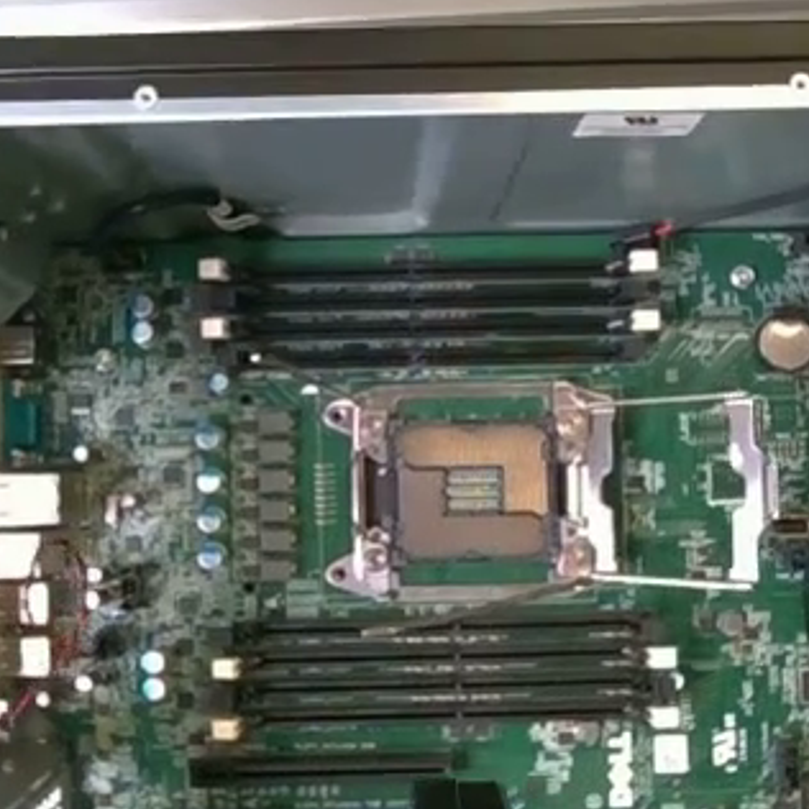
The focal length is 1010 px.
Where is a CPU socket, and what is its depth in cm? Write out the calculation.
Location: (477, 503)
Edges: (352, 494), (601, 489)
Span in the image = √((601 - 352)² + (494 - 489)²) = 249 px
Real span ≈ 8.6 cm
Distance from the camera = focal length · real span / span in the image = 1010 · 8.6 / 249 = 34.9 cm
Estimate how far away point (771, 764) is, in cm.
35.4
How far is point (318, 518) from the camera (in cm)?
35.9
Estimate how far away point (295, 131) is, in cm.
24.6
